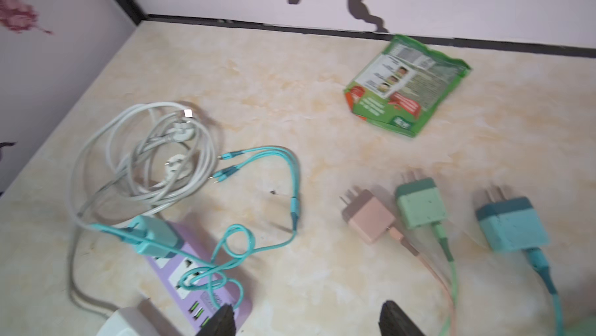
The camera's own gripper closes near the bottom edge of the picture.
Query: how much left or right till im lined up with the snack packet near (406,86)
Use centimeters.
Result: 14.7 right
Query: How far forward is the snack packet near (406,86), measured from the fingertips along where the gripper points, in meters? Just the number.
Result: 0.280
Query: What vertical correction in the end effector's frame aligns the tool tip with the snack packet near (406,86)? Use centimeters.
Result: 6.7 up
